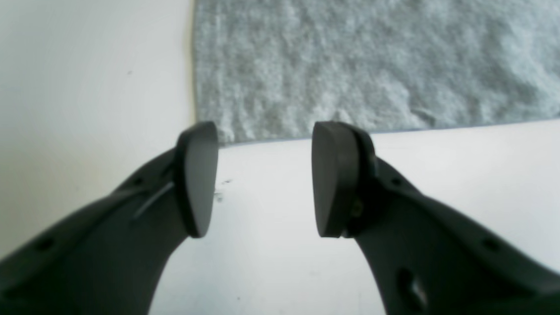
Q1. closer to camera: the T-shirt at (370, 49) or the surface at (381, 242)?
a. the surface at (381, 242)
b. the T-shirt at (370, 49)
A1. a

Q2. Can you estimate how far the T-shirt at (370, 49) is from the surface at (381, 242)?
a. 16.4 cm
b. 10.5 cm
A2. a

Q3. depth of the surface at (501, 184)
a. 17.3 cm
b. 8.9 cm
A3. a

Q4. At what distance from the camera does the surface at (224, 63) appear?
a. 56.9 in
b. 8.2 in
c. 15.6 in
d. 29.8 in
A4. b

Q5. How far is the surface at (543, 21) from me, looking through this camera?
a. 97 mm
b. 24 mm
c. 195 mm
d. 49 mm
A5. c

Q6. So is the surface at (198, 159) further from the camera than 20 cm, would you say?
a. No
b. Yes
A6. a

